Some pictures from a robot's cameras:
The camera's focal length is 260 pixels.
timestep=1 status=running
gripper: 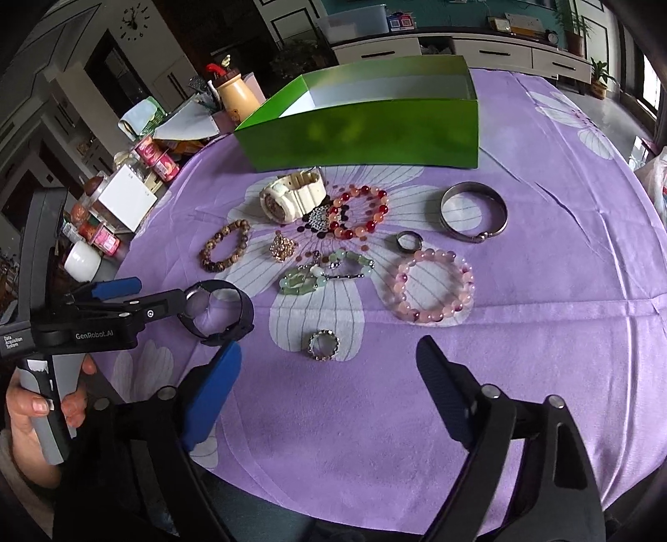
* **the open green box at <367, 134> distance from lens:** 221 millimetres
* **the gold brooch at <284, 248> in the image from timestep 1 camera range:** 219 millimetres
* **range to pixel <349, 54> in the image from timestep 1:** 1305 millimetres
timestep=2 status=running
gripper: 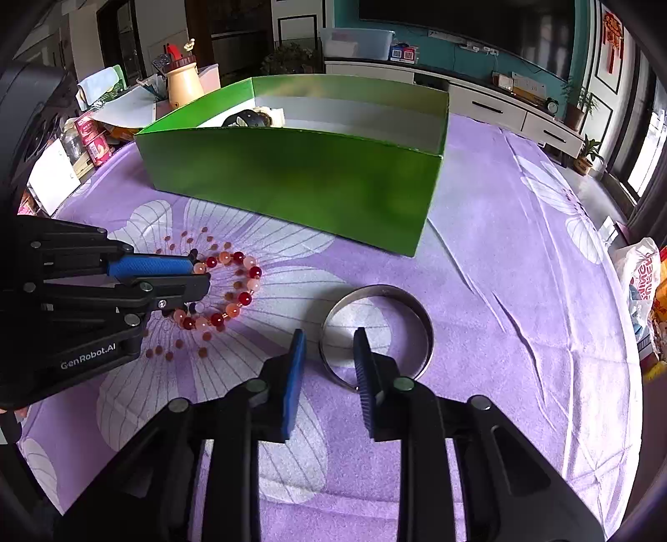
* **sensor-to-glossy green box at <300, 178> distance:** 148 millimetres
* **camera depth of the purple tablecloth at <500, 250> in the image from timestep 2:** 167 millimetres
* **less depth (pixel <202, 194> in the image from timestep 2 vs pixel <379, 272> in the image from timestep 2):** pixel <379, 272> in the image from timestep 2
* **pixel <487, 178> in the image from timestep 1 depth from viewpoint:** 196 millimetres
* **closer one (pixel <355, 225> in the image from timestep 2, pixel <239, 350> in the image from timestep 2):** pixel <239, 350> in the image from timestep 2
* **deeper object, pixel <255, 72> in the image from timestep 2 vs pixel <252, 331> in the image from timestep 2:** pixel <255, 72> in the image from timestep 2
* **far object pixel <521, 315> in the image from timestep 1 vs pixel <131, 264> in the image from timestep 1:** pixel <131, 264> in the image from timestep 1
